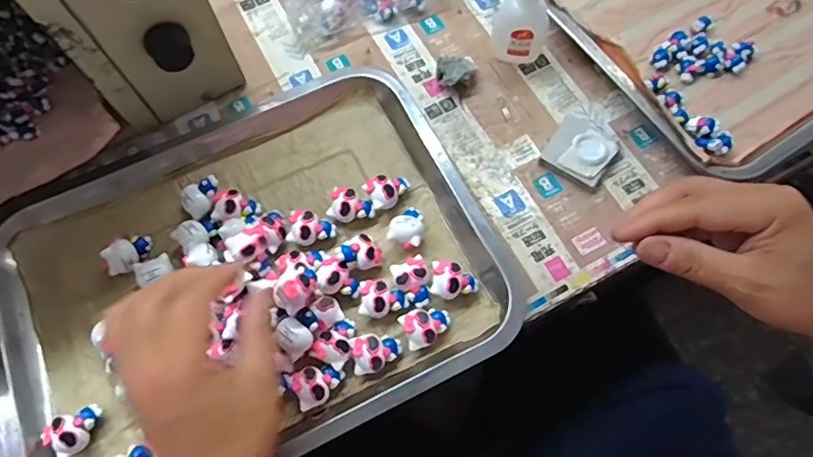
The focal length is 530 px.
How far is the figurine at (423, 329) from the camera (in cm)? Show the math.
Endpoints: (405, 334), (449, 315)
Actual size ≈ 3.3 cm
Size in the image = √((449 − 405)² + (334 − 315)²) = 48 px
Distance from the camera = focal length × actual size ÷ size in the image = 530 × 3.3 ÷ 48 = 36.4 cm
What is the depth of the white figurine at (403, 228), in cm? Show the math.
Endpoints: (408, 208), (408, 250)
Actual size ≈ 3.2 cm
Size in the image = 250 − 208 = 42 px
Distance from the camera = focal length × actual size ÷ size in the image = 530 × 3.2 ÷ 42 = 40.4 cm
